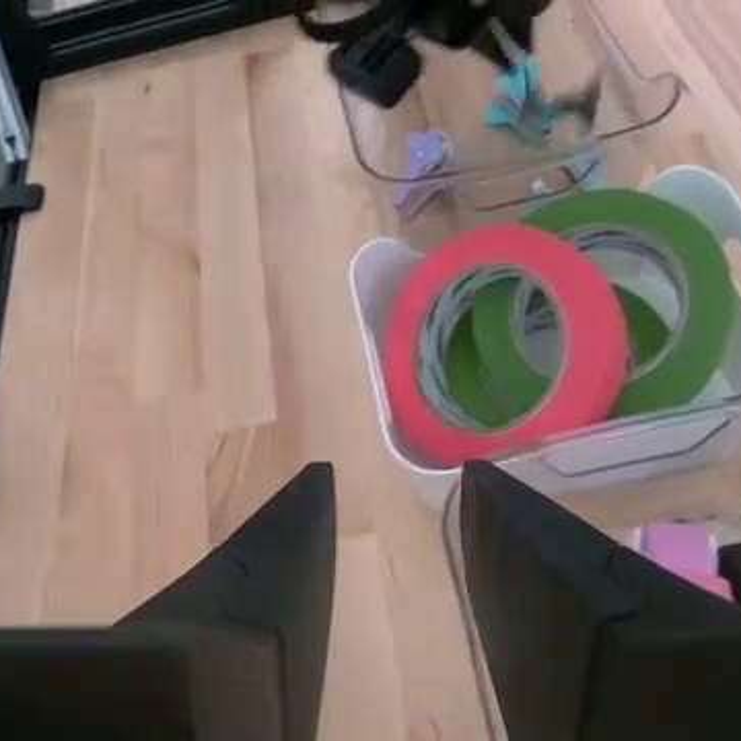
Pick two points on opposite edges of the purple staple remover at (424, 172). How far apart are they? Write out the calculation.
Real span: about 5.5 cm
Edges: (416, 213), (433, 130)
Apparent span = sqrt((433 - 416)^2 + (213 - 130)^2) = 85 px
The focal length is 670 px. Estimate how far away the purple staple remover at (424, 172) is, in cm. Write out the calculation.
Distance = focal length * real span / apparent span = 670 * 5.5 / 85 = 43.4 cm
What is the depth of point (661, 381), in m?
0.30
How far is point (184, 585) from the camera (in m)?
0.07
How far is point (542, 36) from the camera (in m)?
0.54
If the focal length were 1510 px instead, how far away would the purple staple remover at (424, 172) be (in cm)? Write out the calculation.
Distance = focal length * real span / apparent span = 1510 * 5.5 / 85 = 97.7 cm
